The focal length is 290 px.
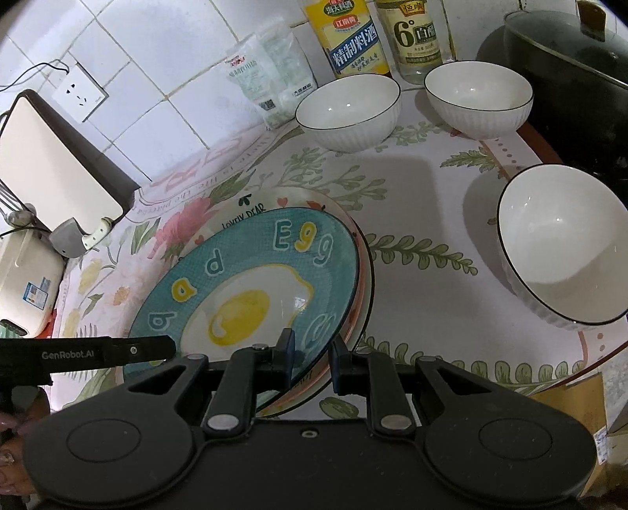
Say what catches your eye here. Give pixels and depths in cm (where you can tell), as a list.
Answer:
- yellow-labelled bottle (350,37): 27.2 cm
- white plastic bag (271,75): 33.4 cm
- dark lidded pot (568,67)
- clear vinegar bottle (417,39)

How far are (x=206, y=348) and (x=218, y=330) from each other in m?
0.017

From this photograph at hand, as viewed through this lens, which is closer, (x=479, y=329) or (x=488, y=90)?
(x=479, y=329)

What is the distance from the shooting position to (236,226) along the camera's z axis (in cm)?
25.0

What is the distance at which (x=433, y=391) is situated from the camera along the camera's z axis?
6.9cm

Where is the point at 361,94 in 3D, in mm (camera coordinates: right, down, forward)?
(62, -213, 297)

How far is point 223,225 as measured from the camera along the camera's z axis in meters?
0.255

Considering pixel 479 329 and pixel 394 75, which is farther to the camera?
pixel 394 75

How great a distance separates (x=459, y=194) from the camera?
0.233 metres

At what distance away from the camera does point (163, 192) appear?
18.34 inches

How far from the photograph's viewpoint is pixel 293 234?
21.9 cm

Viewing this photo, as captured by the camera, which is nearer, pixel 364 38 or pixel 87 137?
pixel 364 38

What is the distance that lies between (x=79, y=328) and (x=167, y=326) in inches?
14.54

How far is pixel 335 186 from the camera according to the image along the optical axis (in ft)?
0.974

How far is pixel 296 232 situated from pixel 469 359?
0.156 m

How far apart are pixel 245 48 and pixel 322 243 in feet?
1.062

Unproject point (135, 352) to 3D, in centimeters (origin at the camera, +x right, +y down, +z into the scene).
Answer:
(-11.7, 5.4, 16.7)

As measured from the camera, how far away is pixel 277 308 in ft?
0.653
